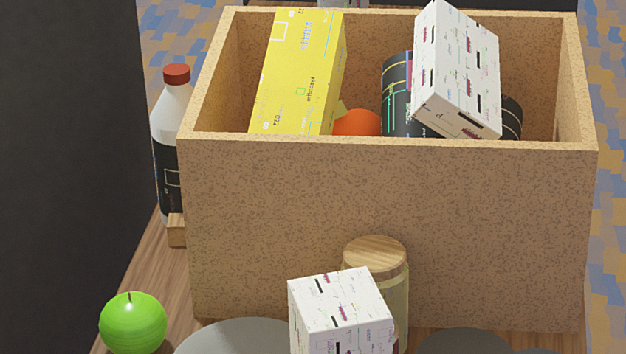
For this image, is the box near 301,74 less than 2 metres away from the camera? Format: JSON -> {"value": true}
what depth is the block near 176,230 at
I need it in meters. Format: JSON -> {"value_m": 1.43}
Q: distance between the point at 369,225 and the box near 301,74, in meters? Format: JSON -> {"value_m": 0.17}
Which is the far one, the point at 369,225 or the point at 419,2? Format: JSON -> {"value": "point at 419,2"}
